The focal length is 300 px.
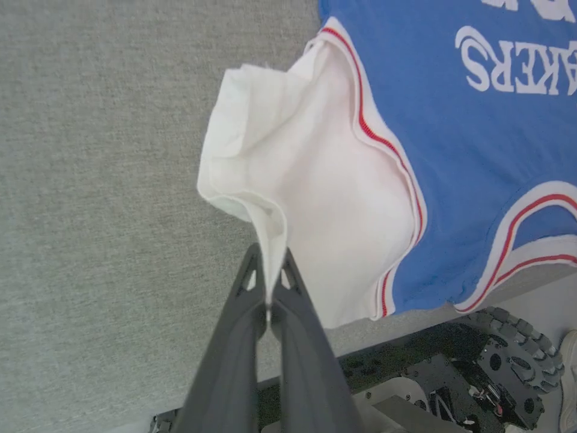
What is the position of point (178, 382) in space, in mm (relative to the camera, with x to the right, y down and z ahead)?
(-55, 83, 148)

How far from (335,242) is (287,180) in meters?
0.039

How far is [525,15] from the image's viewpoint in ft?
0.702

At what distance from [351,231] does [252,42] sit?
107 mm

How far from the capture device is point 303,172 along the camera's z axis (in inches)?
5.69

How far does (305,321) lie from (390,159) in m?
0.119

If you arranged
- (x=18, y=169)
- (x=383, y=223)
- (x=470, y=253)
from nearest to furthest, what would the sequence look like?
(x=18, y=169)
(x=383, y=223)
(x=470, y=253)

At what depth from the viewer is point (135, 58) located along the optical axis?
0.129 meters

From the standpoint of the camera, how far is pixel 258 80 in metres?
0.127

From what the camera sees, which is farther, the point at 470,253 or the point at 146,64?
the point at 470,253

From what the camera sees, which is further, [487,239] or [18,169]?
[487,239]

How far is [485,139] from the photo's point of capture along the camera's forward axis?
0.643 feet

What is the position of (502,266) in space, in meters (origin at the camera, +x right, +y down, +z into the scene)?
(0.147, 0.034, 0.206)

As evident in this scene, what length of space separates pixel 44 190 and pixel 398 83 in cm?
18.6

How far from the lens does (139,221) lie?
132 millimetres

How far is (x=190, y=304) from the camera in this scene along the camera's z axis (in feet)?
0.467

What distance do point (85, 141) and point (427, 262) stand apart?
0.188 metres

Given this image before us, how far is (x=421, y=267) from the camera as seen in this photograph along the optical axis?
0.178 meters

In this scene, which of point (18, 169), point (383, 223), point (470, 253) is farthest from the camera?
point (470, 253)

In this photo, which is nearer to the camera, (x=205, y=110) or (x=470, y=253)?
(x=205, y=110)

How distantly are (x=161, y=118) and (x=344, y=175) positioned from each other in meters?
0.092

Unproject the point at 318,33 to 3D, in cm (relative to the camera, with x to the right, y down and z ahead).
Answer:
(1.6, -9.4, 15.0)

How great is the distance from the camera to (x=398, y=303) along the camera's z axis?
179 millimetres
